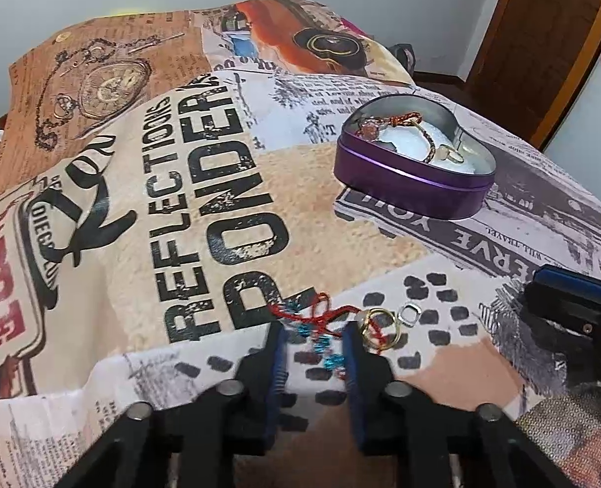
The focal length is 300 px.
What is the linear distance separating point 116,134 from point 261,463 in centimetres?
27.4

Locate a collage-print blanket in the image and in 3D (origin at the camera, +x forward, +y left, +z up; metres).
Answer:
[226,193], at (0.169, 0.043, 0.029)

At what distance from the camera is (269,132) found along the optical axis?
19.9 centimetres

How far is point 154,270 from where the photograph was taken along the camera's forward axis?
0.130 meters

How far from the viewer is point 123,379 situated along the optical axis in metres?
0.095

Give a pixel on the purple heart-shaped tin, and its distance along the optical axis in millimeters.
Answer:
(414, 178), 154 millimeters

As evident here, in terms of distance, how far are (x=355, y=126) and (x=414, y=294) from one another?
105mm

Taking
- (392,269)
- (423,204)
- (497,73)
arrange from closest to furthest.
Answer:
(392,269), (423,204), (497,73)

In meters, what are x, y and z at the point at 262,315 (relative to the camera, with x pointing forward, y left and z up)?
(0.127, 0.016, -0.030)

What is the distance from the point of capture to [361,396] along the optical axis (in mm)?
77

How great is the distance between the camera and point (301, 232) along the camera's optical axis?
15.7 centimetres

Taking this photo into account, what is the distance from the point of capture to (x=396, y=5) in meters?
1.213

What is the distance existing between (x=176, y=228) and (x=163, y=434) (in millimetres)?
106

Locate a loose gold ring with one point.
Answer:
(378, 330)

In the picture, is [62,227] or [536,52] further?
[536,52]

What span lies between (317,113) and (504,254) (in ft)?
0.533

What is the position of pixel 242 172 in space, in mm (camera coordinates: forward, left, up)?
(182, 36, 44)

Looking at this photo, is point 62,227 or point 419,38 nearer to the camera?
point 62,227

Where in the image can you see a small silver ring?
[411, 315]

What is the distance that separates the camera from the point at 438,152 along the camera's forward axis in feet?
0.569

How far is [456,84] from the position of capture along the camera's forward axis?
1.787 meters
